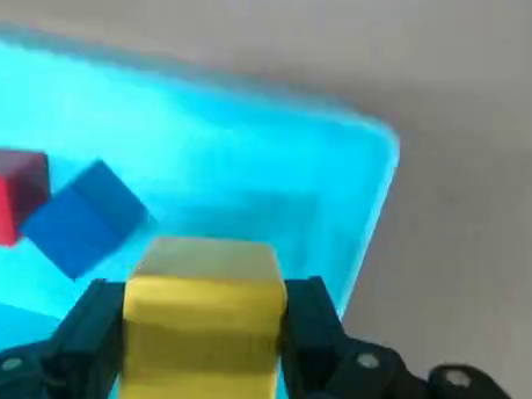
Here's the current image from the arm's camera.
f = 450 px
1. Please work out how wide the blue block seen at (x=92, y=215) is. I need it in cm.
4.7 centimeters
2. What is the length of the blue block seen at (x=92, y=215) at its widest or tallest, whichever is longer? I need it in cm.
6.7 centimeters
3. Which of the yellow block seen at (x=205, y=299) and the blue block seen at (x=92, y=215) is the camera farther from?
The blue block
